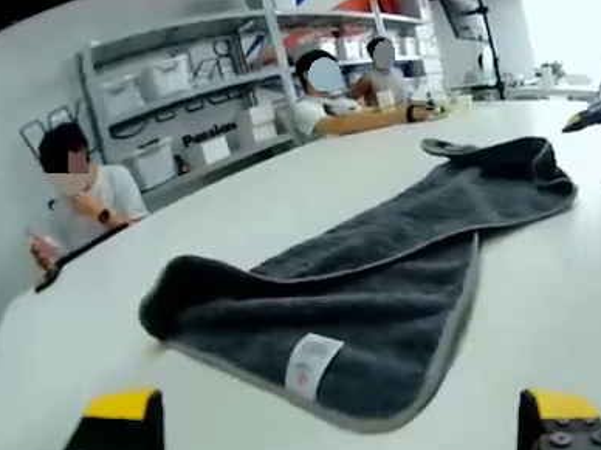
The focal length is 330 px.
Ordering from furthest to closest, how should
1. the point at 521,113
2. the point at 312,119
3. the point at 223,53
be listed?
the point at 223,53 → the point at 312,119 → the point at 521,113

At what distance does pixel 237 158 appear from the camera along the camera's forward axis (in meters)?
2.51

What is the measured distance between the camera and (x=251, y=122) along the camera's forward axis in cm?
271.1

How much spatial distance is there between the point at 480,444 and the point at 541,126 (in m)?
1.00

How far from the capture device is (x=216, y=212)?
0.77 m

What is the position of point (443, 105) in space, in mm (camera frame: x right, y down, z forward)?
(621, -549, 1295)

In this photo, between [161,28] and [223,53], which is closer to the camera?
[161,28]

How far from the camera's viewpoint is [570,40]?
3.23 m

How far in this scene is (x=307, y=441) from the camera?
178 millimetres

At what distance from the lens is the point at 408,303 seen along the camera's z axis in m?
0.25

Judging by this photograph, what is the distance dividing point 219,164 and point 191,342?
2.26 metres

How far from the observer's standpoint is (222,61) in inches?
123.91

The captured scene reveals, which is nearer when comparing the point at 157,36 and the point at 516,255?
the point at 516,255

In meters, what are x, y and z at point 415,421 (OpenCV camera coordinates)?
(0.068, 0.123, 0.167)

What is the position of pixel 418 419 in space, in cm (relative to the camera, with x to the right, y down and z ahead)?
(7.0, 12.2, 16.7)

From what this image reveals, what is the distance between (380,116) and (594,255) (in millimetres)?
1222

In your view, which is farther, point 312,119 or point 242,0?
point 242,0

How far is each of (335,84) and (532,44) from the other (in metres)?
4.67

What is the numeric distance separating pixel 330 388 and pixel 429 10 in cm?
569.8

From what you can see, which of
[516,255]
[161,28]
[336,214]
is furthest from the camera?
[161,28]

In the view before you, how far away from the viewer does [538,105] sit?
1.16 meters

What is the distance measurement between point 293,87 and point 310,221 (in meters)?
2.51

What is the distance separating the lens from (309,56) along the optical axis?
172.6 centimetres
